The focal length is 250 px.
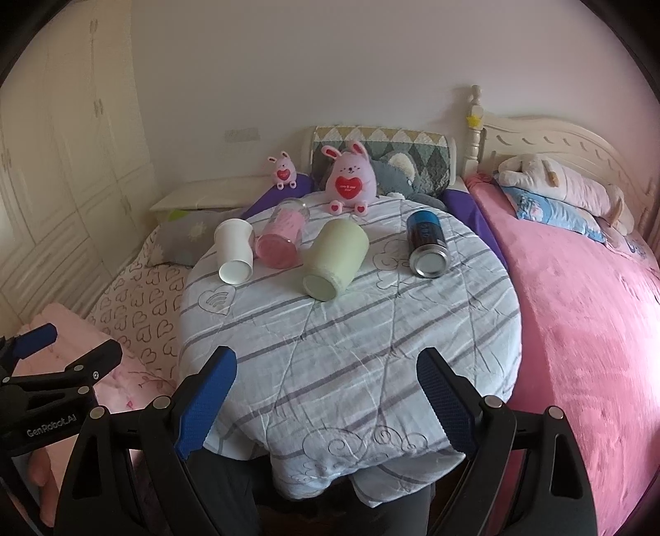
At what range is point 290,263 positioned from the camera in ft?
1.313

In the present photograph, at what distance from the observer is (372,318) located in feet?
1.049

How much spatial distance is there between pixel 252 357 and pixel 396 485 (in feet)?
0.872

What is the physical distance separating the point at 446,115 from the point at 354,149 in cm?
93.4

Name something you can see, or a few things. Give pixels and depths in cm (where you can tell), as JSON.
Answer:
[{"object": "white paper cup", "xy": [235, 252], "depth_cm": 36.4}, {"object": "pale green cup", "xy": [336, 260], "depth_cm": 33.1}, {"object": "clear pink cup", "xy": [283, 239]}, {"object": "striped cloth", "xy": [351, 338], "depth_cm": 29.9}, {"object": "blue can", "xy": [427, 243], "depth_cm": 34.0}, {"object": "pink plush rabbit", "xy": [351, 179], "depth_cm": 50.9}]

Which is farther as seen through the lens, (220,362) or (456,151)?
(456,151)

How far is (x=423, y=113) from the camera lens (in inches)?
39.91

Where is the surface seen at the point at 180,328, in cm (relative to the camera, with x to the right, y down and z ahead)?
(-21.7, 6.8, 33.3)

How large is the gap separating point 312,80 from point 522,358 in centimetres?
149.0

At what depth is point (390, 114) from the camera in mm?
1074

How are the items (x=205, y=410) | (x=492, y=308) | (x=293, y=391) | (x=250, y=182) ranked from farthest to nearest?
(x=250, y=182) > (x=492, y=308) > (x=293, y=391) > (x=205, y=410)

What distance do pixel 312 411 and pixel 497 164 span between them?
142.7cm

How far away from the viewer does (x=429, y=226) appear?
370mm

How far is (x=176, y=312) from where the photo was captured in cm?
93.1

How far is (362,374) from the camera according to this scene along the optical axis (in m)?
0.261

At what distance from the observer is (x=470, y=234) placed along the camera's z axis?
46.0 cm

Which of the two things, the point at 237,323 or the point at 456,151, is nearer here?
the point at 237,323

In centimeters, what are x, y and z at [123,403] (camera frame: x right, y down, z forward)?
(-51.0, 30.6, 43.6)
